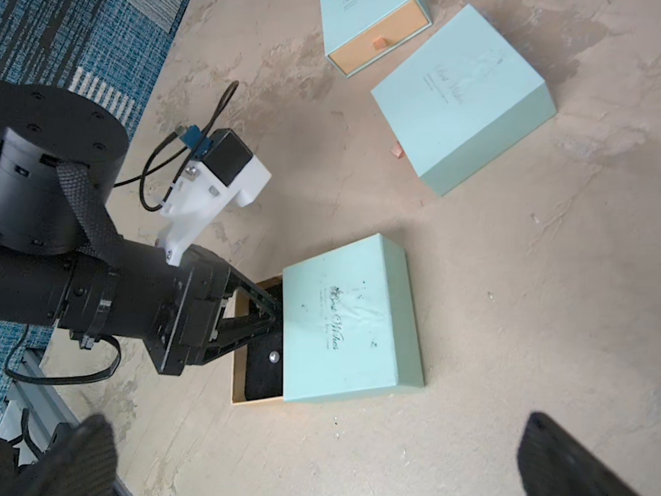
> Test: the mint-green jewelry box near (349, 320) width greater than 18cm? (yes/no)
No.
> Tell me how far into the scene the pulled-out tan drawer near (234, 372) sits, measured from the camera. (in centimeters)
Roughly 34.5cm from the viewpoint.
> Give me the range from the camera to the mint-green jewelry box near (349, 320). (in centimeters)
Close to 28.5cm.
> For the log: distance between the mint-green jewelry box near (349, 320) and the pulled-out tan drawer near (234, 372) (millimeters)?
Somewhere around 121mm.
